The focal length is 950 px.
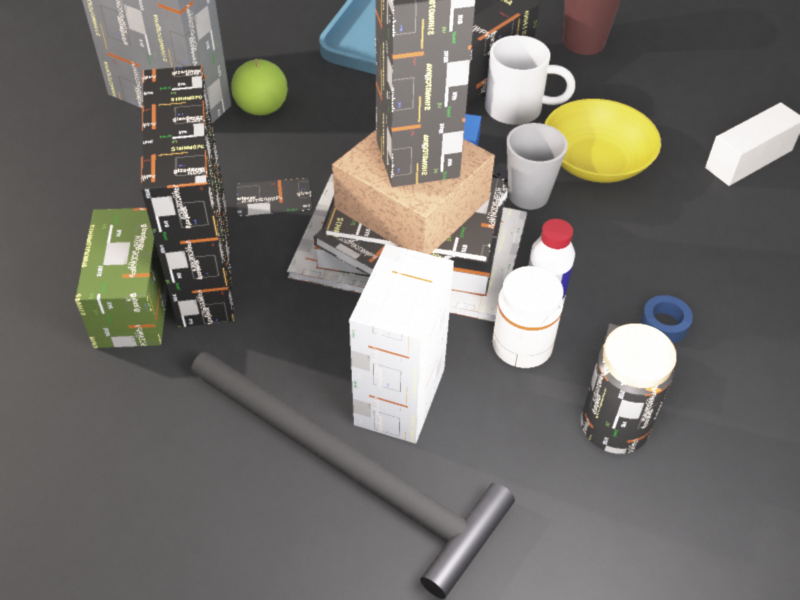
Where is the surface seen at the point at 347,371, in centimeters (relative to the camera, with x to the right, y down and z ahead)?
(-5.3, 7.2, 95.5)

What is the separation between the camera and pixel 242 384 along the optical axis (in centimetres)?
91.2

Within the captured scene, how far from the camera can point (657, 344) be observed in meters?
0.826

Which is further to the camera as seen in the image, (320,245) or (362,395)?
(320,245)

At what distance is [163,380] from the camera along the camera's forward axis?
94.5cm

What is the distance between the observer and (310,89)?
1242 mm

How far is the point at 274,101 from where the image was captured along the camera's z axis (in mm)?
1174

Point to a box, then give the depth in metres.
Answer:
(122,281), 0.925 metres

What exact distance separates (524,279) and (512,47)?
0.412m

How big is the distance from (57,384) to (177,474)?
0.166m

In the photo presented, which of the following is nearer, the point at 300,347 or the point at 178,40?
the point at 300,347

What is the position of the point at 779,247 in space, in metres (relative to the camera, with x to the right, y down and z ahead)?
(0.429, -0.059, 1.073)

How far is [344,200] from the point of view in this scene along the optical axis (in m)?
0.986

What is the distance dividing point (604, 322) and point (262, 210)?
40.7cm

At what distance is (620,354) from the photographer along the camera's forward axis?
0.818 m

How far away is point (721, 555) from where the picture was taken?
2.738ft

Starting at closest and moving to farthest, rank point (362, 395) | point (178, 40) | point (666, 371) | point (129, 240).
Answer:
point (666, 371) → point (362, 395) → point (129, 240) → point (178, 40)

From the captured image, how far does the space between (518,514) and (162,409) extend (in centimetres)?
35.5
